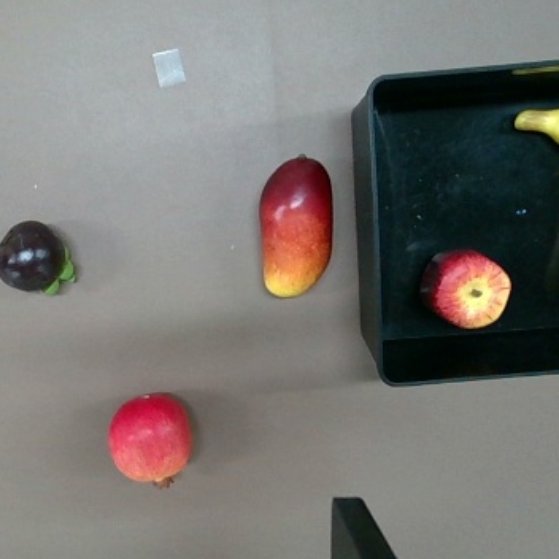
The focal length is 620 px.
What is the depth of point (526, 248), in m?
0.56
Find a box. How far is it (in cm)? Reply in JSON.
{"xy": [447, 175], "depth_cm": 55.5}
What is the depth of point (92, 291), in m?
0.58
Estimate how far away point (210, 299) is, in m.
0.58
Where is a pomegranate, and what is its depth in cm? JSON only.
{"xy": [150, 426], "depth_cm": 54.0}
